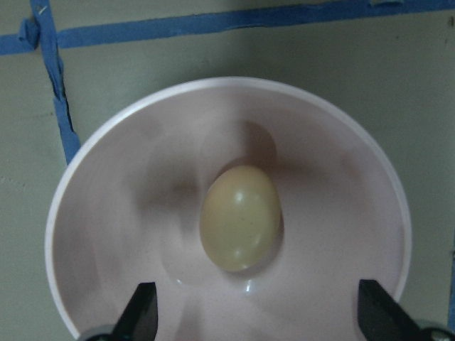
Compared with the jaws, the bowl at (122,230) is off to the left.
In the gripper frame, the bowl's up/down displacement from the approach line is 2.6 centimetres up.
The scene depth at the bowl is 17.1 centimetres.
